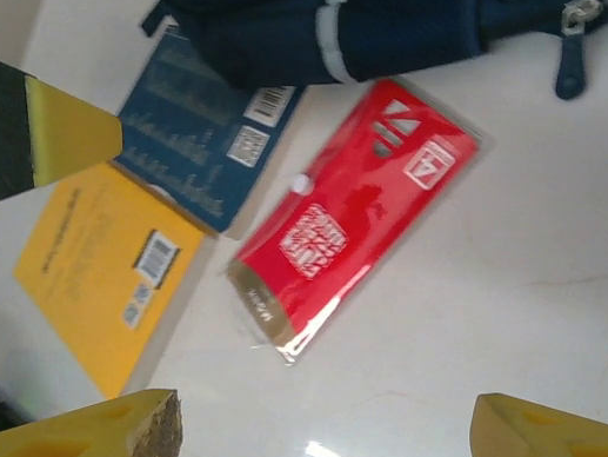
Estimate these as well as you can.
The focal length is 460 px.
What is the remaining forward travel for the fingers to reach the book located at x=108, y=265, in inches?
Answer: Still 9.8 in.
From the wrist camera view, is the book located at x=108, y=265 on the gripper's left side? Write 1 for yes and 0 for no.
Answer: 1
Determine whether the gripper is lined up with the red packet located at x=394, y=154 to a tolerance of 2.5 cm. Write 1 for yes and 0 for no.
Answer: 0
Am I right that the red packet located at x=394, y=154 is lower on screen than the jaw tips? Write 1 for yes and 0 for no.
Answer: 0.
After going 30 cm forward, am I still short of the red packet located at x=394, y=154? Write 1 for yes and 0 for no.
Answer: 0
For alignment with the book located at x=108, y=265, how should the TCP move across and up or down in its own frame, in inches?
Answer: It's 6.8 in left and 4.1 in down.
